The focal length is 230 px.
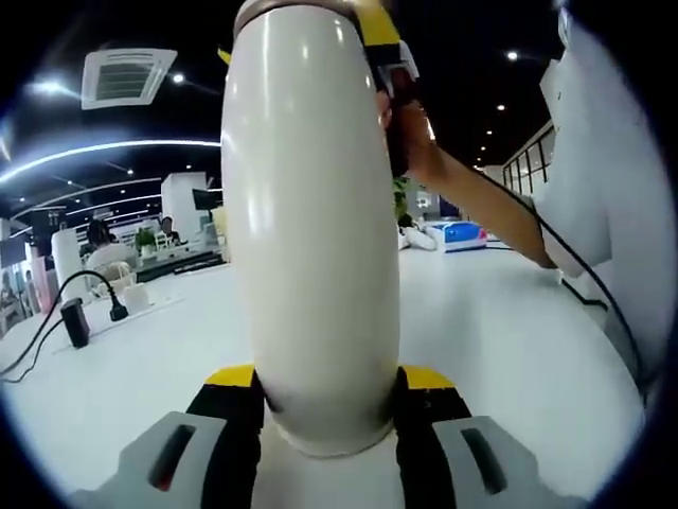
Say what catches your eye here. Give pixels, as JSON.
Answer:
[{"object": "water cup", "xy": [313, 223]}, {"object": "white table", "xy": [509, 339]}]

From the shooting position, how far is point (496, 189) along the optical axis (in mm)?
228

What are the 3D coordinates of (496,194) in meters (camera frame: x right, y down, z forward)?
(0.199, -0.087, 0.228)

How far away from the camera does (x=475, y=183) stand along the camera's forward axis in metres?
0.23

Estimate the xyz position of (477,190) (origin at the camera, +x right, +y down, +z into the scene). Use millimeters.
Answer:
(169, -89, 231)

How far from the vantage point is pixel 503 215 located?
232mm

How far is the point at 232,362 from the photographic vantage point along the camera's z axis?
15.6cm

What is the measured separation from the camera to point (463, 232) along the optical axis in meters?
0.54

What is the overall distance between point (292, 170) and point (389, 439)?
0.12 meters

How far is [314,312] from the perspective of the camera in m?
0.06

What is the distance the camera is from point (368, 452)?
0.07m

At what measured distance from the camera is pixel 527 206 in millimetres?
225
